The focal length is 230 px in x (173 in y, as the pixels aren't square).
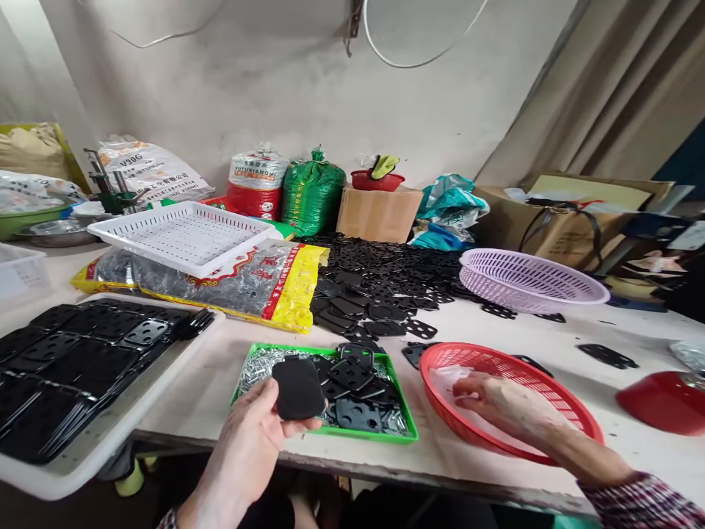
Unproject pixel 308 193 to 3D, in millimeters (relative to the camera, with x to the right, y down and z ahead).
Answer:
(-208, -440, 1064)

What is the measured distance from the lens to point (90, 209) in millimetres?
838

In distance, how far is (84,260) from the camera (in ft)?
1.931

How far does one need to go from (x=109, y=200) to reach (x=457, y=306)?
4.393 ft

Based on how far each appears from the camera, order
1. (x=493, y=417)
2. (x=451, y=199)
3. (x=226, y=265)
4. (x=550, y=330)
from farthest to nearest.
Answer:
(x=451, y=199), (x=550, y=330), (x=226, y=265), (x=493, y=417)

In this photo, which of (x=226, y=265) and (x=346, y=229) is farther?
(x=346, y=229)

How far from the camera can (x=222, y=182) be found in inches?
46.15

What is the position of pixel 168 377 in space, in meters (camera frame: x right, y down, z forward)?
(-0.266, 0.222, 0.283)

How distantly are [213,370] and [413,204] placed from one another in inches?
39.27

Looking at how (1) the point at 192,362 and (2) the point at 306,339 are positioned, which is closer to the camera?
(1) the point at 192,362

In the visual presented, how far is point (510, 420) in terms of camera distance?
0.328 m

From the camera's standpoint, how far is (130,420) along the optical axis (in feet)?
0.738

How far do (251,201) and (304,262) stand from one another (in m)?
0.764

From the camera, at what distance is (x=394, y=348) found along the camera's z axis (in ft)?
1.668

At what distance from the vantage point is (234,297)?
45.8cm

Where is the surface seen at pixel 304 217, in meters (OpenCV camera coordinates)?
(-0.234, -0.301, 1.095)

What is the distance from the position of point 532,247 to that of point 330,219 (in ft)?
2.537

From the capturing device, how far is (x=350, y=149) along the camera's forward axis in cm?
123.9

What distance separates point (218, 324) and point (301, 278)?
227mm

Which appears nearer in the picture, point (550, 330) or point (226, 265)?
point (226, 265)

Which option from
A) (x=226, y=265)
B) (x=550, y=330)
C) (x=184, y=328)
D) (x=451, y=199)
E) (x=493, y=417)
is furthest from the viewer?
(x=451, y=199)

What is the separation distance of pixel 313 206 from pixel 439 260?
0.613 meters

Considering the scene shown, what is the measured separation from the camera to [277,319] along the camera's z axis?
459 millimetres
